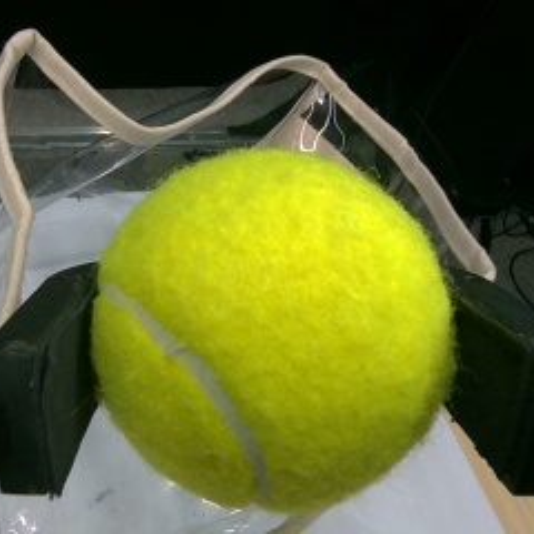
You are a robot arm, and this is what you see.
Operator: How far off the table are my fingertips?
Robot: 0.238m.
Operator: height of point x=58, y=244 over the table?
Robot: 0.000m.
